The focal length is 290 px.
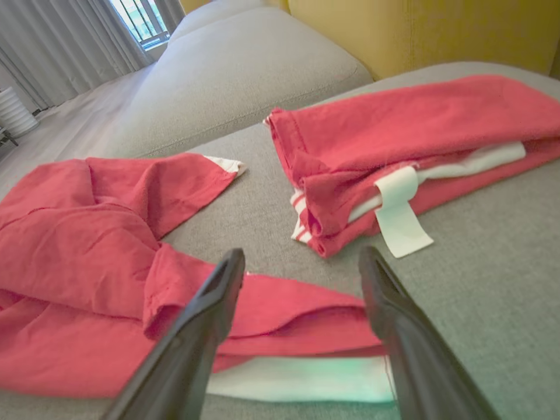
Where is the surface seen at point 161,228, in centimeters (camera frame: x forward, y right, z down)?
(24.3, -9.8, 1.6)

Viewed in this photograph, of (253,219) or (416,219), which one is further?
(253,219)

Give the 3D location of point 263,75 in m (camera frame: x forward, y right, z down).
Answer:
(0.567, -0.030, -0.254)

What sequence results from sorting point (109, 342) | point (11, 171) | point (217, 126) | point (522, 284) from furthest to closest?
point (11, 171) > point (217, 126) > point (109, 342) > point (522, 284)

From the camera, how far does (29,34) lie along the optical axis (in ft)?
9.62

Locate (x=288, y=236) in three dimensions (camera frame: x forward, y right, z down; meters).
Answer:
(0.200, 0.006, 0.019)

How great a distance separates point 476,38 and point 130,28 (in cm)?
362.9

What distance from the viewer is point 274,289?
0.16m

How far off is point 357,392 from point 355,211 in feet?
0.33

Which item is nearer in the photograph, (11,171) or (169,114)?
(169,114)

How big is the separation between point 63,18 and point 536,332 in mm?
4048

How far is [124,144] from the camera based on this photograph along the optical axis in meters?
0.56

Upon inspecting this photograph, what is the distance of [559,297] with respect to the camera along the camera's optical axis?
0.12m

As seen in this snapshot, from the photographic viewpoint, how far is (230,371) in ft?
0.47

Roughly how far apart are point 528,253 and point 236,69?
2.011 feet

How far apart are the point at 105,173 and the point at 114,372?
18.6cm

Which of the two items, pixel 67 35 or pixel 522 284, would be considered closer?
pixel 522 284

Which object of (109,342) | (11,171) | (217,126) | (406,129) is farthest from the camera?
(11,171)

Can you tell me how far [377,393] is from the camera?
0.380 ft

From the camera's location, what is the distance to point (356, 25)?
22.75 inches

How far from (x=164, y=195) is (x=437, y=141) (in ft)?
0.71

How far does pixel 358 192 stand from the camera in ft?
0.58

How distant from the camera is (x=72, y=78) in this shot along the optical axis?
3.21 metres
